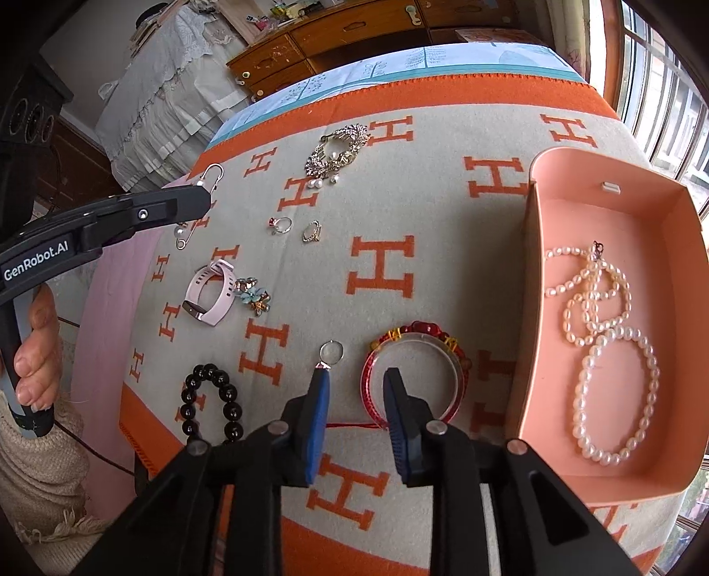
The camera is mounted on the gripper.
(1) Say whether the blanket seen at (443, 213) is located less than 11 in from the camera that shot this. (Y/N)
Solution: Y
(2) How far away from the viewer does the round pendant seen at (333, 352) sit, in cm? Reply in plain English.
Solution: Looking through the camera, the round pendant seen at (333, 352) is about 17.1 cm away.
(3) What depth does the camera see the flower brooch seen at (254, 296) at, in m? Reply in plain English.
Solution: The estimated depth of the flower brooch seen at (254, 296) from the camera is 0.202 m.
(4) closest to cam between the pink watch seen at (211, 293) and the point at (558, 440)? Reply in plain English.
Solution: The pink watch seen at (211, 293) and the point at (558, 440) differ in depth, and the closer of them is the point at (558, 440).
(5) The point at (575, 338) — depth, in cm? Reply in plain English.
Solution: Measured from the camera, the point at (575, 338) is 11.0 cm away.
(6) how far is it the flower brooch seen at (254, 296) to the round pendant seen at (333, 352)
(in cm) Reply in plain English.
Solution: Measured point to point, the flower brooch seen at (254, 296) and the round pendant seen at (333, 352) are 8.1 cm apart.
